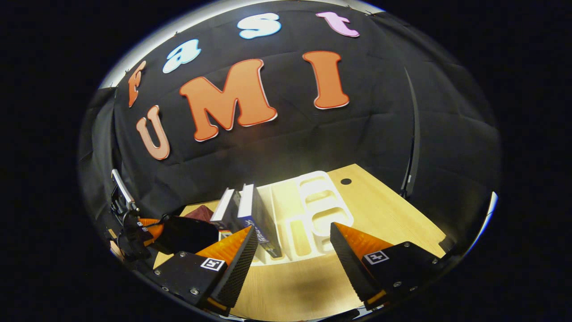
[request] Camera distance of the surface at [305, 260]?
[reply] ~32.3 centimetres
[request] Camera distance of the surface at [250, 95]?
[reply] ~44.3 centimetres
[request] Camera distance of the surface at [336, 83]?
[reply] ~44.9 centimetres
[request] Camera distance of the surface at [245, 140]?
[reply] ~53.7 centimetres
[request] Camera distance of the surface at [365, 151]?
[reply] ~65.1 centimetres
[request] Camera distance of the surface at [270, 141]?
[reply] ~55.5 centimetres
